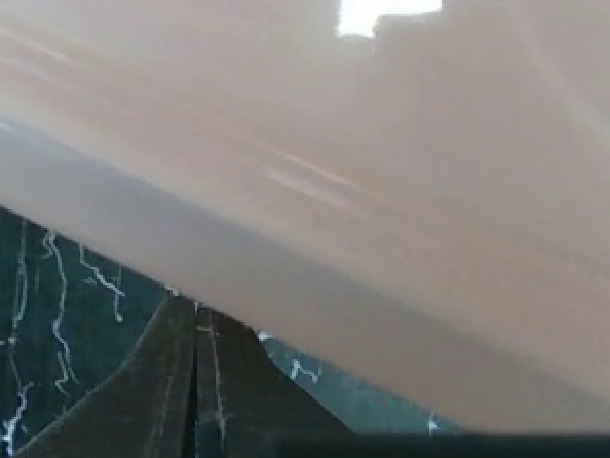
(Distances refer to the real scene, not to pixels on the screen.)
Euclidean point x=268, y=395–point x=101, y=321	0.24 m
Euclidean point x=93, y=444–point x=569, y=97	0.11 m
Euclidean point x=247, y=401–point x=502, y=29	0.09 m
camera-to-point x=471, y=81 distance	0.16 m
